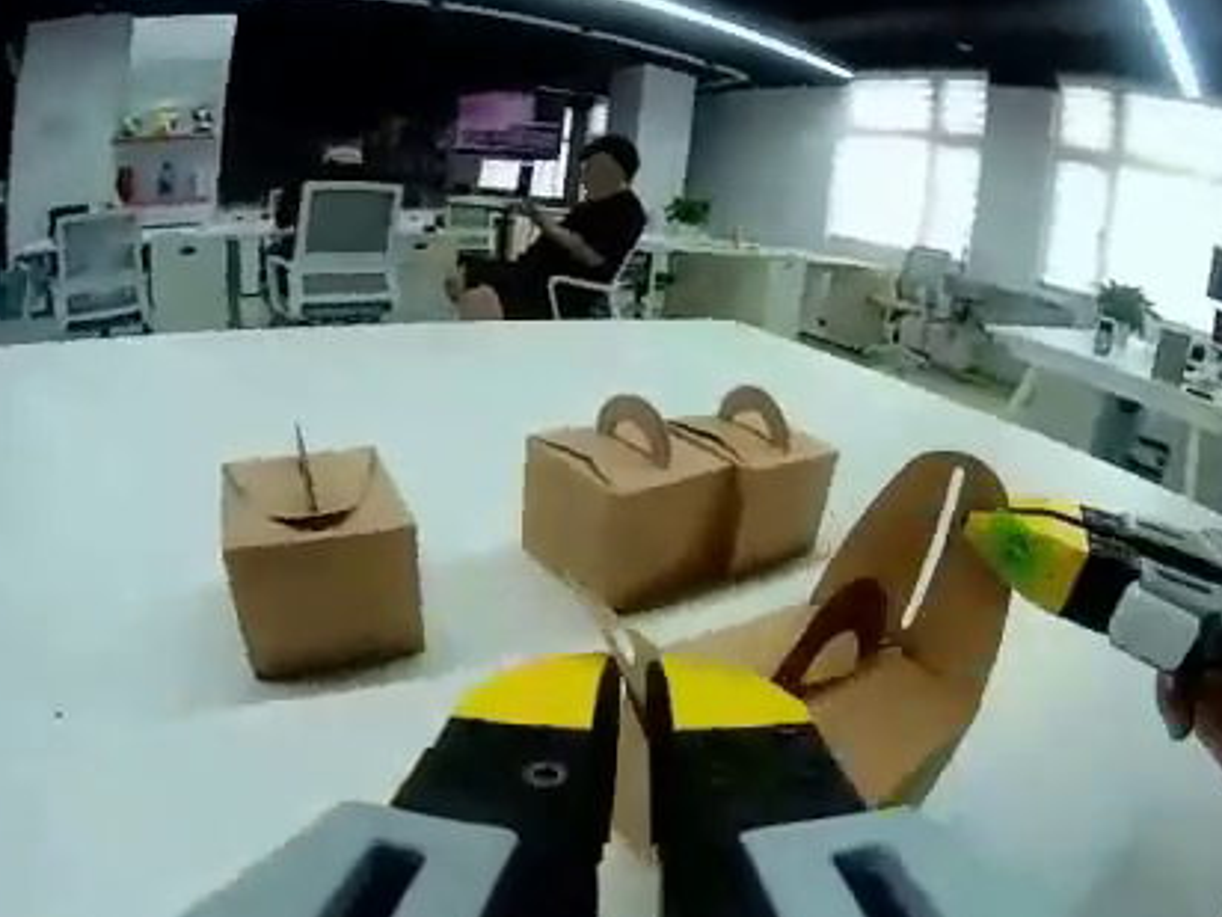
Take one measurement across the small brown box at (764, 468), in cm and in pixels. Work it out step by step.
Actual size ≈ 13.1 cm
Edges: (735, 391), (797, 554)
Size in pixels = sqrt((797 - 735)^2 + (554 - 391)^2) = 174 px
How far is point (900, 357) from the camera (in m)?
4.479
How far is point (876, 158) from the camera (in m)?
4.844
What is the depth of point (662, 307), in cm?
487.4
